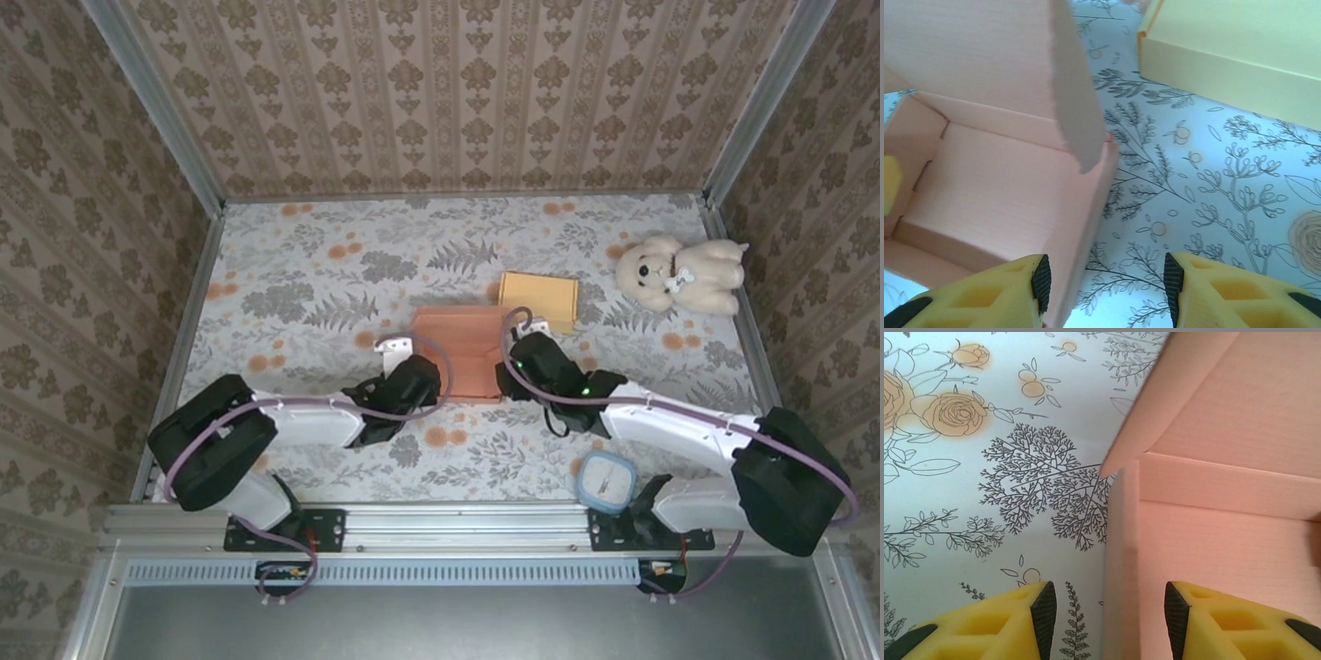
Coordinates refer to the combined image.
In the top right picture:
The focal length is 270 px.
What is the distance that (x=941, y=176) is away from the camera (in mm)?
200

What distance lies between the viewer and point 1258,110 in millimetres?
183

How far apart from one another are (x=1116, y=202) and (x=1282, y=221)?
10.4 cm

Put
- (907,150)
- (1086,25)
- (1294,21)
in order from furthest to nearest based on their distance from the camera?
(1086,25) > (907,150) > (1294,21)

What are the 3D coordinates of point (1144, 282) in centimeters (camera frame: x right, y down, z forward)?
(2.5, 7.3, 16.4)

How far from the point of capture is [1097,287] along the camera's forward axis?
6.56 inches

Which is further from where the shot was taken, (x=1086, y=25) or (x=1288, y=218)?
(x=1086, y=25)

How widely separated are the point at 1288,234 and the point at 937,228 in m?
0.232

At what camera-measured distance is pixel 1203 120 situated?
191mm

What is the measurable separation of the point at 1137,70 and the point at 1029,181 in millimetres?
120

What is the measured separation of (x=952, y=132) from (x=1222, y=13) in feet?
0.694

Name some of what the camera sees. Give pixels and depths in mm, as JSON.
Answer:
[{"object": "yellow box", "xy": [1232, 61], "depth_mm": 157}]

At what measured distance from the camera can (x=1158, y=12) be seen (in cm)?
17.5

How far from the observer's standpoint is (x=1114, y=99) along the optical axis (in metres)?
0.206

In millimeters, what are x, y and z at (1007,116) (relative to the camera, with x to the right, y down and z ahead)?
(-60, -29, 165)

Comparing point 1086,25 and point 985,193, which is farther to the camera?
point 1086,25

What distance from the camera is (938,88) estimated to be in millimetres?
158

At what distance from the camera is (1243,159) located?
17.8 cm
